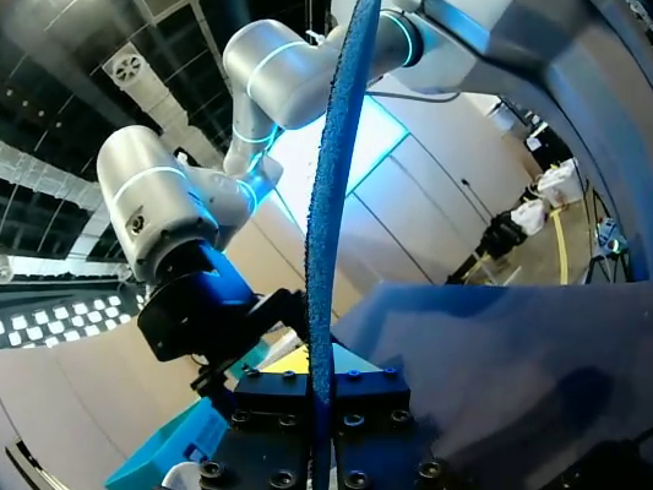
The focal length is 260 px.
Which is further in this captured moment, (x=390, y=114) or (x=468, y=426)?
(x=390, y=114)

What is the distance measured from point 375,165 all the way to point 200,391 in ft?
5.068

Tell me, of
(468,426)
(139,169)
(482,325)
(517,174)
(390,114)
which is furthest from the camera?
(517,174)

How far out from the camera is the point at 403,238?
2.148 metres

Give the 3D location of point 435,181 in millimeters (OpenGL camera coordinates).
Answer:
(982, 568, -2142)

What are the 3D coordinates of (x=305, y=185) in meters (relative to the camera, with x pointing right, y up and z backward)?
(-0.144, 0.413, -1.765)

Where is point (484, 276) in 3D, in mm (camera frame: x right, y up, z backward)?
(1278, -251, -1807)

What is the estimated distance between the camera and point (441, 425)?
0.199 metres

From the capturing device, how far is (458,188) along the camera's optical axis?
2.126 meters

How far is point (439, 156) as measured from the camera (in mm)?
2128

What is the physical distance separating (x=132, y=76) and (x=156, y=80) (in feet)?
1.806

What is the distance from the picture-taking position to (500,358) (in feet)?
0.712

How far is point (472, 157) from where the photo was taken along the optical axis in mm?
2092

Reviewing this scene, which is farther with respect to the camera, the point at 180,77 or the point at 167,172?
the point at 180,77

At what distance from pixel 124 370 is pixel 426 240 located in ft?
10.022

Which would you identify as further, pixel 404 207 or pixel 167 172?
pixel 404 207

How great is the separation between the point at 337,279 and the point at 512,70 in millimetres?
2040

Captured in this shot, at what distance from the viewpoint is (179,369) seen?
2.213 meters

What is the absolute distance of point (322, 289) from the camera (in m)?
0.071

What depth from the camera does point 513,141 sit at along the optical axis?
196.1 centimetres

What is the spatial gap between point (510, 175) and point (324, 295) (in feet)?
9.184

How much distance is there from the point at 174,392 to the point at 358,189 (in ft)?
8.690

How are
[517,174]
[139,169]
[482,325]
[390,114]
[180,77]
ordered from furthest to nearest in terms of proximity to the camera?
[180,77]
[517,174]
[390,114]
[482,325]
[139,169]
